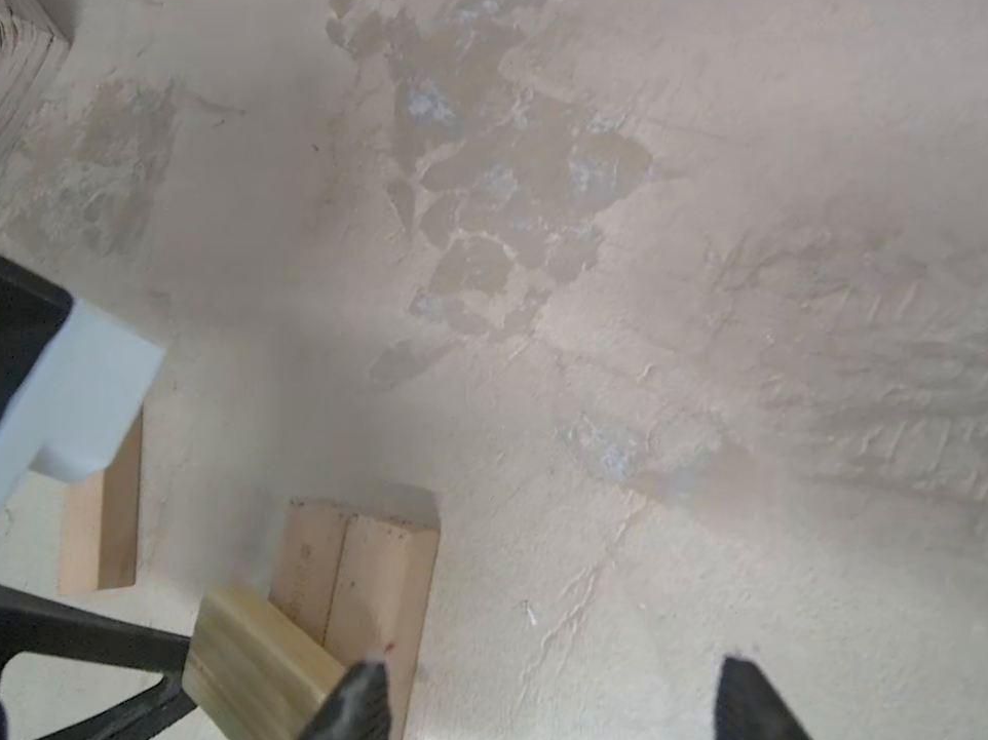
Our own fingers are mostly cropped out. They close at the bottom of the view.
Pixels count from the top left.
Q1. The pale wood block at (x=258, y=679), relative to the gripper: left side or right side?
A: left
B: right
A1. A

Q2. What is the projected distance from the fingertips to the pale wood block at (x=258, y=679) along the approach direction?
A: 1 inch
B: 4 inches
C: 2 inches
D: 3 inches
A2. D

